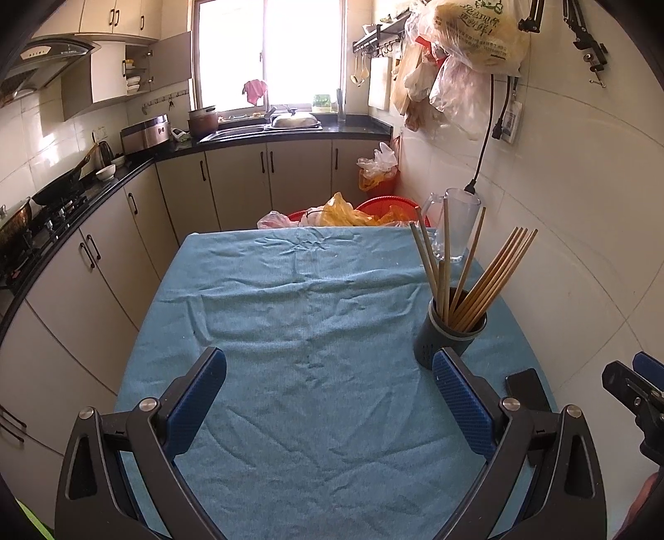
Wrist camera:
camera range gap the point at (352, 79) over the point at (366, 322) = 96 cm.
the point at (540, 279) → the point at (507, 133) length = 37 cm.
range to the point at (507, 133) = 45 cm.
